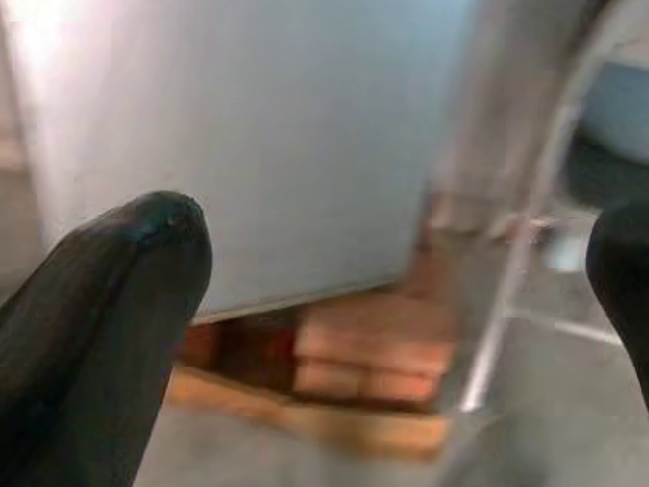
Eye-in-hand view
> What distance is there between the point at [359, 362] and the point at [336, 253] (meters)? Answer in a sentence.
The distance is about 0.167 metres.
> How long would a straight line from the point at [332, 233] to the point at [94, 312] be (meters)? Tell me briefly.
Best guess: 0.743 metres.
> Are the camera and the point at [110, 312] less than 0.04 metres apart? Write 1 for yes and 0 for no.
0
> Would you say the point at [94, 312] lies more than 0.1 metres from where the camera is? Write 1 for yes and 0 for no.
0
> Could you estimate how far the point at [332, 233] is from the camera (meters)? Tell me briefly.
Somewhere near 0.810 metres.
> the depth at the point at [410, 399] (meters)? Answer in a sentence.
The point at [410, 399] sits about 0.923 metres away.
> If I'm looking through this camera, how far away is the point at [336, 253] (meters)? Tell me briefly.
Estimated at 0.835 metres.
